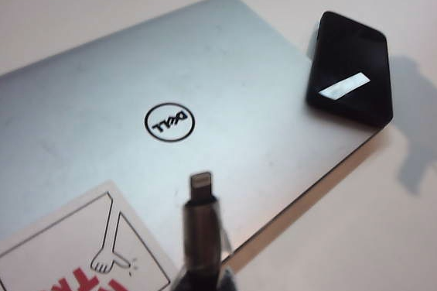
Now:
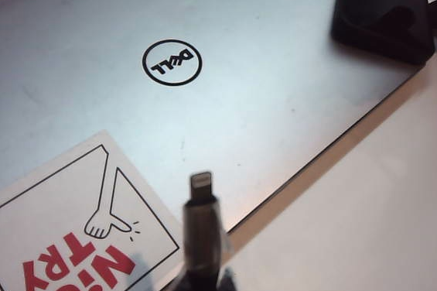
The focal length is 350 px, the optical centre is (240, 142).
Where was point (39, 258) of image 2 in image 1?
[51, 289]
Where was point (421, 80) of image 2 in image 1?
[382, 139]
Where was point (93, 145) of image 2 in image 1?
[100, 193]
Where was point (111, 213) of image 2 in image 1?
[114, 251]
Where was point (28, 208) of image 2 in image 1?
[43, 246]
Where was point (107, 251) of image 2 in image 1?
[109, 284]
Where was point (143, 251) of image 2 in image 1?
[140, 285]
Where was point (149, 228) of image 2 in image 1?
[146, 265]
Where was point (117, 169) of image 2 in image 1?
[120, 213]
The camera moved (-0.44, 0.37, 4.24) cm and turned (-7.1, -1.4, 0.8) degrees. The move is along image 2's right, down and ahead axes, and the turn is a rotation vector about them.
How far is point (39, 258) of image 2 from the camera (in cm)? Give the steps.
In image 1: (51, 289)
Lens distortion: small
With the camera's turn undone = (51, 289) rotated by (7.1, 1.4, -0.8) degrees = (71, 241)
Disparity in x = 71 - 39 = 32 px
Pixels from centre = 71 - 240 = -169 px
Depth = (focal length * move right - pixels from centre * move ahead) / disparity = (350 * (-0.44) - (-169) * 4.24) / 32 = (-154 - (-716.56)) / 32 = 562.56 / 32 = 17.6 cm
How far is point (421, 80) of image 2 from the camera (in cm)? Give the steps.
In image 1: (382, 139)
Lens distortion: small
With the camera's turn undone = (382, 139) rotated by (7.1, 1.4, -0.8) degrees = (393, 93)
Disparity in x = 393 - 421 = -28 px
Pixels from centre = 393 - 240 = 153 px
Depth = (focal length * move right - pixels from centre * move ahead) / disparity = (350 * (-0.44) - 153 * 4.24) / (-28) = (-154 - 648.72) / (-28) = -802.72 / (-28) = 28.7 cm
